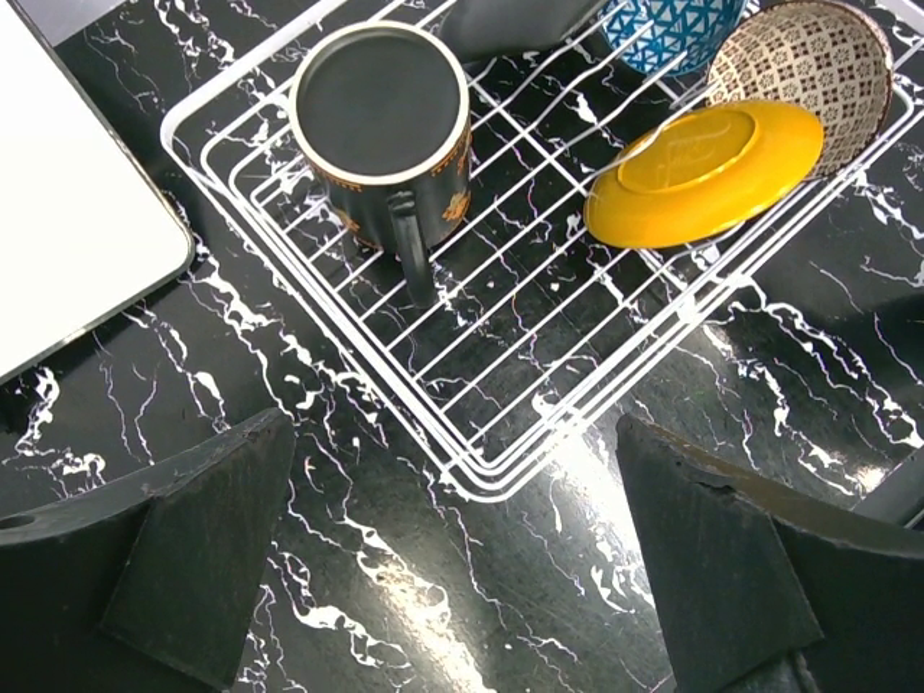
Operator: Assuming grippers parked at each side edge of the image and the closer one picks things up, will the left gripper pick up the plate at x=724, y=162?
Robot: no
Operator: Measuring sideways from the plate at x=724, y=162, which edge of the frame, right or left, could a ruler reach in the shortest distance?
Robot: right
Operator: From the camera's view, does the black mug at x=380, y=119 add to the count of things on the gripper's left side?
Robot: yes
